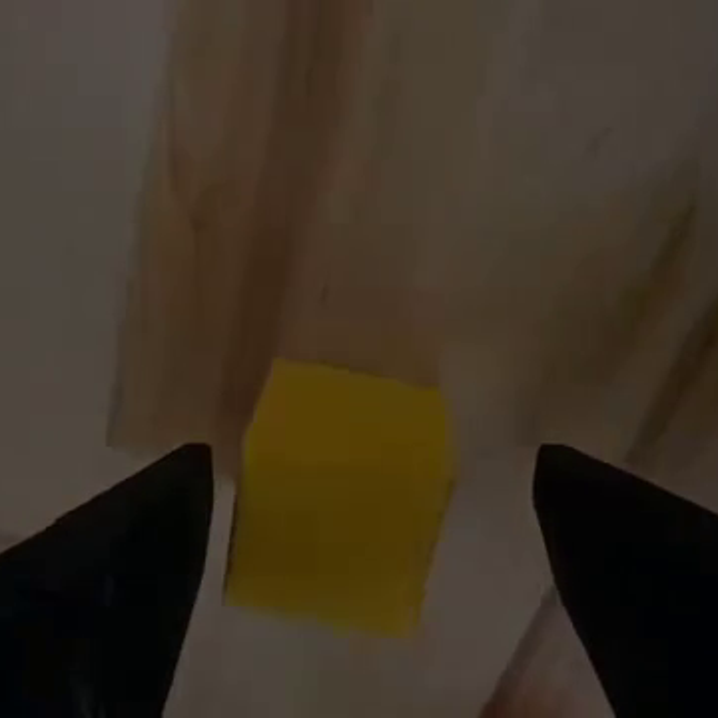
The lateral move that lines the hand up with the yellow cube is 0.8 cm left.
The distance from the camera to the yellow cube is 8.8 cm.
